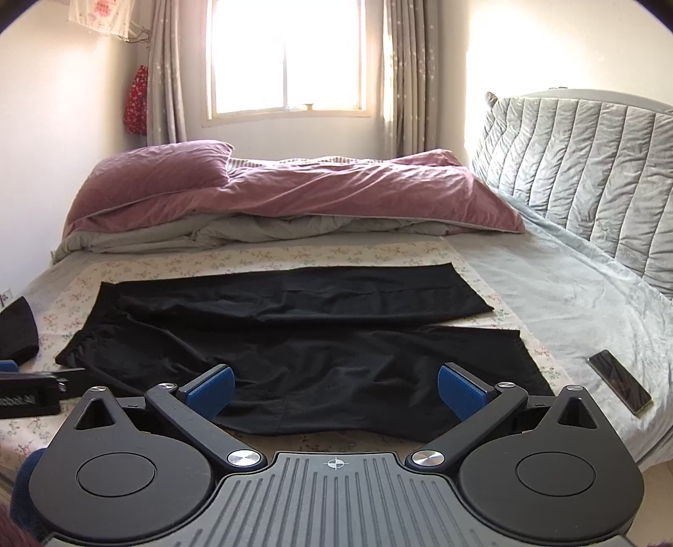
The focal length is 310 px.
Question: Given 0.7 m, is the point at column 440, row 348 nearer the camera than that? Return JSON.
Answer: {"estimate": true}

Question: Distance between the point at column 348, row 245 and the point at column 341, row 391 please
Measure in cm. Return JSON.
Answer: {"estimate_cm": 56.6}

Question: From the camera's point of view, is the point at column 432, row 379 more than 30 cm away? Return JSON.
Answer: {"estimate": true}

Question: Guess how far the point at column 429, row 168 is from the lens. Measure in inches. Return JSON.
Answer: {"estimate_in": 43.7}

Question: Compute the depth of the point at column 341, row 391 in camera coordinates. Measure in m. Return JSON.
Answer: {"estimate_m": 0.439}

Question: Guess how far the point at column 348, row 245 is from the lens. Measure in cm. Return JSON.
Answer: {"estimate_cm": 92.9}

